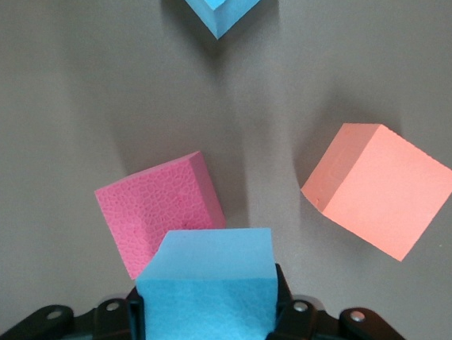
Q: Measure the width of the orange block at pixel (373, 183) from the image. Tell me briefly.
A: 8.0 centimeters or so.
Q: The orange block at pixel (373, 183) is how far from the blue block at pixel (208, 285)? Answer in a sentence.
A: I'd say 11.5 centimeters.
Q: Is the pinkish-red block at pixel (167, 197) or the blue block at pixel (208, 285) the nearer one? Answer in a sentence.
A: It looks like the blue block is nearer.
